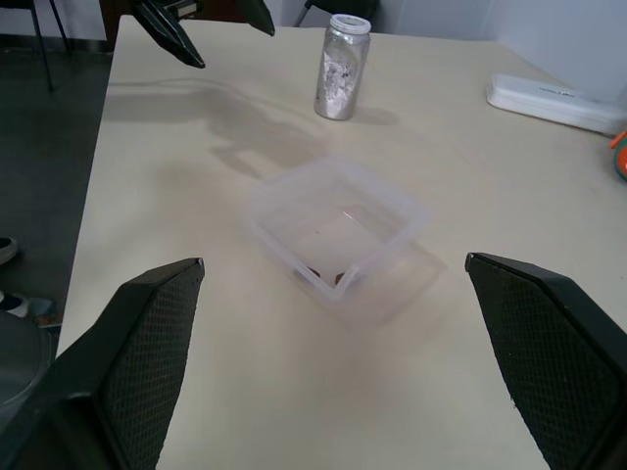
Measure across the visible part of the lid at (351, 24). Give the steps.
Real size ≈ 4.5 cm
Endpoints: (330, 22), (370, 27)
Apparent size = √((370 - 330)² + (27 - 22)²) = 40 px
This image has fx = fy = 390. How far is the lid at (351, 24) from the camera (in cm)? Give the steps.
Distance = focal length · real size / apparent size = 390 · 4.5 / 40 = 43.9 cm
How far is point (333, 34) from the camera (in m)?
0.426
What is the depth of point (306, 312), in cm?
26.9
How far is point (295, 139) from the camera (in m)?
0.447
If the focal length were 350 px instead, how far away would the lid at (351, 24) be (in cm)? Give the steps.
Distance = focal length · real size / apparent size = 350 · 4.5 / 40 = 39.4 cm
